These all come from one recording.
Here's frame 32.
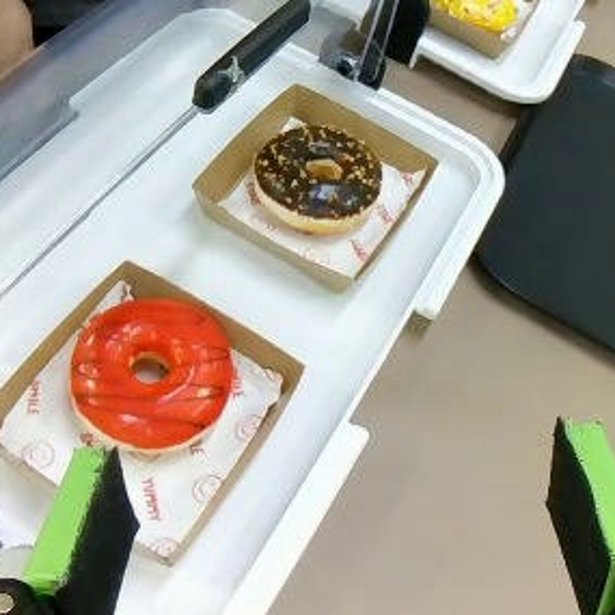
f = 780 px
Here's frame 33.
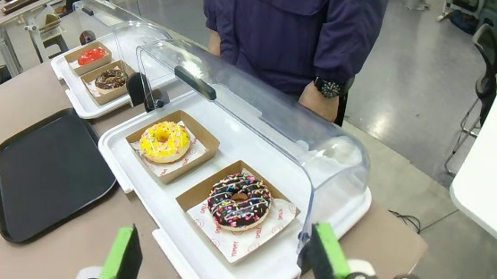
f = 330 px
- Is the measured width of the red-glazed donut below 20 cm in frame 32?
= yes
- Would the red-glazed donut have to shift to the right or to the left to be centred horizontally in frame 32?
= right
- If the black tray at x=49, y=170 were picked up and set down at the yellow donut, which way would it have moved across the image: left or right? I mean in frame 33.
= right
